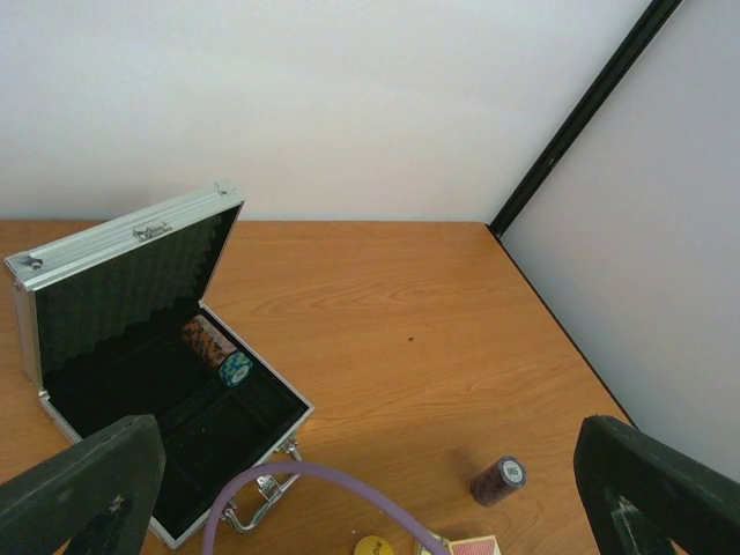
Which one is less deep in the scene, the open case at [116, 302] or the surface at [436, 341]?
Answer:
the open case at [116, 302]
Which one is less deep in the scene, the surface at [541, 396] or the surface at [28, 298]?
Answer:
the surface at [28, 298]
Which one is less deep in the scene, the surface at [19, 131] or the surface at [555, 483]?
Answer:
the surface at [19, 131]
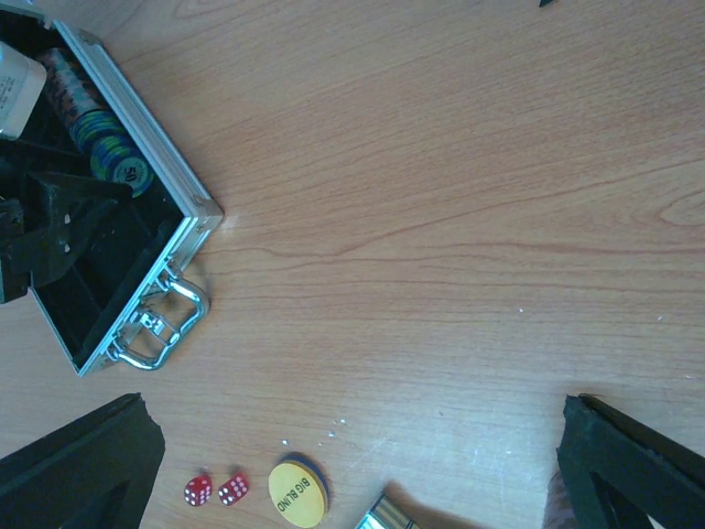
Which one is less deep in the scene, the dice at [235, 489] or the surface at [346, 339]?
Answer:
the surface at [346, 339]
Which one is less deep in the scene, the surface at [36, 373] or the surface at [301, 150]?
Answer:
the surface at [301, 150]
Which one is less deep in the scene, the surface at [512, 30] or the surface at [437, 478]?
Answer:
the surface at [512, 30]
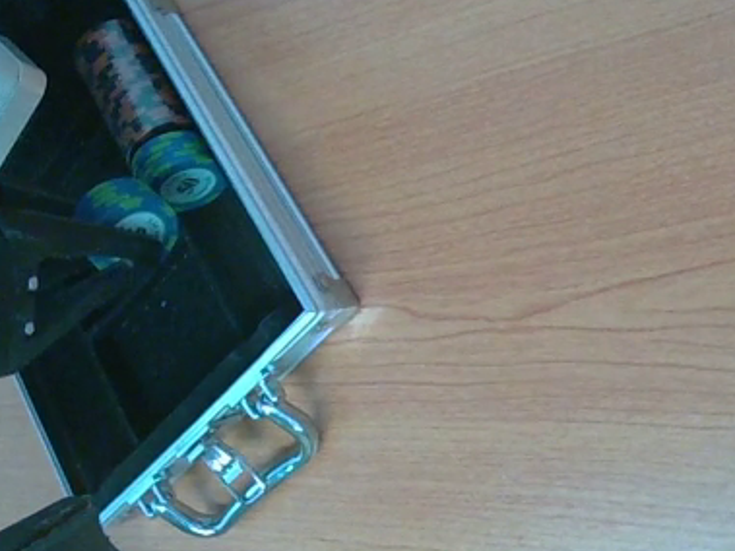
Which one is less deep in the scene, the surface at [22, 377] or the table at [660, 96]?
Answer:
the table at [660, 96]
Which one is less deep in the scene, the surface at [255, 398] or the surface at [724, 546]?
Answer:
the surface at [724, 546]
Which one is less deep in the scene, the surface at [642, 99] or the surface at [301, 344]?
Answer:
the surface at [642, 99]
